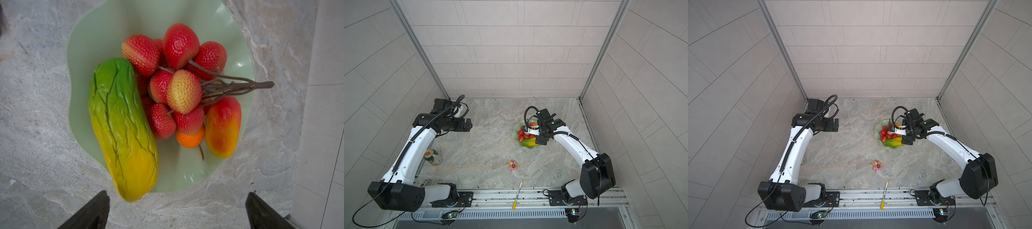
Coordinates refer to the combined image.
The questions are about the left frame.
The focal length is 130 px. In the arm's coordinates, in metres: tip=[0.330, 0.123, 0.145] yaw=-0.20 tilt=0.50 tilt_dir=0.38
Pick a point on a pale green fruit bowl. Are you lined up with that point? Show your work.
Pale green fruit bowl: at (83, 40)
Where the gripper would land: (143, 142)
Offset right in the picture: about -0.057 m
Offset up in the picture: about 0.113 m
Picture right, in the arm's axes = (cos(yaw), sin(yaw)) = (cos(-0.20), sin(-0.20)) = (0.980, -0.199)
Picture up, in the arm's axes = (-sin(yaw), cos(yaw)) = (0.199, 0.980)
Move = offset right * picture right + offset up * picture up = -0.057 * (0.980, -0.199) + 0.113 * (0.199, 0.980) = (-0.033, 0.122) m
New position = tip + move = (0.330, 0.123) + (-0.033, 0.122) = (0.297, 0.245) m
Length of the move = sqrt((-0.033)^2 + 0.122^2) = 0.126 m
Lined up (within 0.02 m)? 0.126 >= 0.02, so no
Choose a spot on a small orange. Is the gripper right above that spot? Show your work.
Small orange: at (189, 139)
Where the gripper would land: (143, 142)
Offset right in the picture: about 0.048 m
Offset up in the picture: about 0.017 m
Picture right, in the arm's axes = (cos(yaw), sin(yaw)) = (cos(-0.20), sin(-0.20)) = (0.980, -0.199)
Picture up, in the arm's axes = (-sin(yaw), cos(yaw)) = (0.199, 0.980)
Move = offset right * picture right + offset up * picture up = 0.048 * (0.980, -0.199) + 0.017 * (0.199, 0.980) = (0.050, 0.007) m
New position = tip + move = (0.330, 0.123) + (0.050, 0.007) = (0.380, 0.130) m
Length of the move = sqrt(0.050^2 + 0.007^2) = 0.050 m
Lined up (within 0.02 m)? 0.050 >= 0.02, so no
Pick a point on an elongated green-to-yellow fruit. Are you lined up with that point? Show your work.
Elongated green-to-yellow fruit: at (122, 124)
Where the gripper would land: (143, 142)
Offset right in the picture: about -0.032 m
Offset up in the picture: about 0.048 m
Picture right, in the arm's axes = (cos(yaw), sin(yaw)) = (cos(-0.20), sin(-0.20)) = (0.980, -0.199)
Picture up, in the arm's axes = (-sin(yaw), cos(yaw)) = (0.199, 0.980)
Move = offset right * picture right + offset up * picture up = -0.032 * (0.980, -0.199) + 0.048 * (0.199, 0.980) = (-0.022, 0.053) m
New position = tip + move = (0.330, 0.123) + (-0.022, 0.053) = (0.308, 0.176) m
Length of the move = sqrt((-0.022)^2 + 0.053^2) = 0.057 m
Lined up (within 0.02 m)? 0.057 >= 0.02, so no
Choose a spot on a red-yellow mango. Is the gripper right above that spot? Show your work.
Red-yellow mango: at (223, 126)
Where the gripper would land: (143, 142)
Offset right in the picture: about 0.081 m
Offset up in the picture: about 0.034 m
Picture right, in the arm's axes = (cos(yaw), sin(yaw)) = (cos(-0.20), sin(-0.20)) = (0.980, -0.199)
Picture up, in the arm's axes = (-sin(yaw), cos(yaw)) = (0.199, 0.980)
Move = offset right * picture right + offset up * picture up = 0.081 * (0.980, -0.199) + 0.034 * (0.199, 0.980) = (0.086, 0.017) m
New position = tip + move = (0.330, 0.123) + (0.086, 0.017) = (0.416, 0.140) m
Length of the move = sqrt(0.086^2 + 0.017^2) = 0.088 m
Lined up (within 0.02 m)? 0.088 >= 0.02, so no
